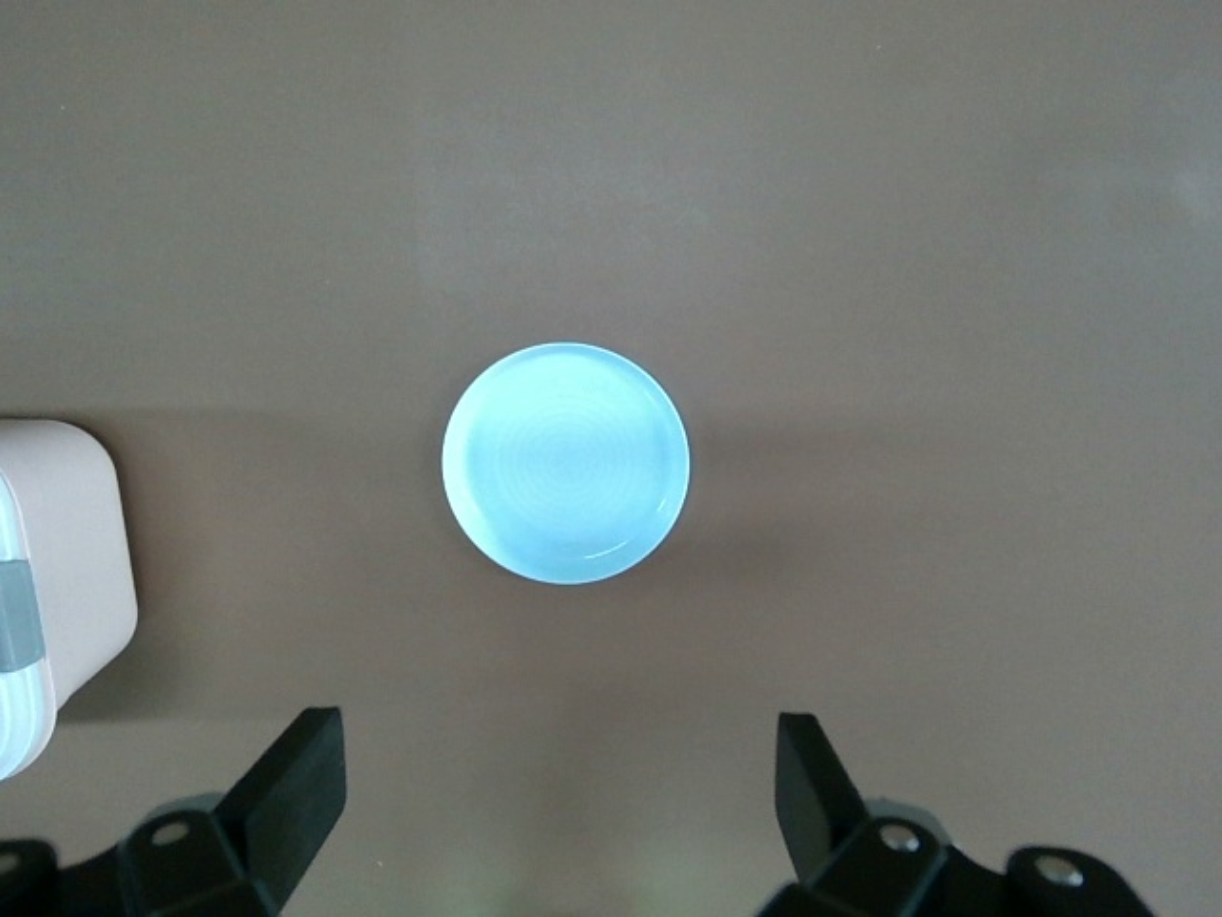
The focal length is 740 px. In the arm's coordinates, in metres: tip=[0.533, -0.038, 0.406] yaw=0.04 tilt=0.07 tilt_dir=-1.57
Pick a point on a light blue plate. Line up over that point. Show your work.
Light blue plate: at (566, 463)
Spot straight below the gripper: (598, 444)
Error right in the picture ≈ -0.025 m
Error up in the picture ≈ -0.014 m
Picture right, in the arm's axes = (cos(yaw), sin(yaw)) = (cos(0.04), sin(0.04)) = (0.999, 0.040)
Picture up, in the arm's axes = (-sin(yaw), cos(yaw)) = (-0.040, 0.999)
Move = error right × picture right + error up × picture up = -0.025 × (0.999, 0.040) + (-0.014) × (-0.040, 0.999) = (-0.024, -0.015) m
New position = tip + move = (0.533, -0.038) + (-0.024, -0.015) = (0.509, -0.053) m
Length of the move = √((-0.024)² + (-0.015)²) = 0.028 m
Lined up before moving (within 0.02 m)? 0.028 ≥ 0.02, so no
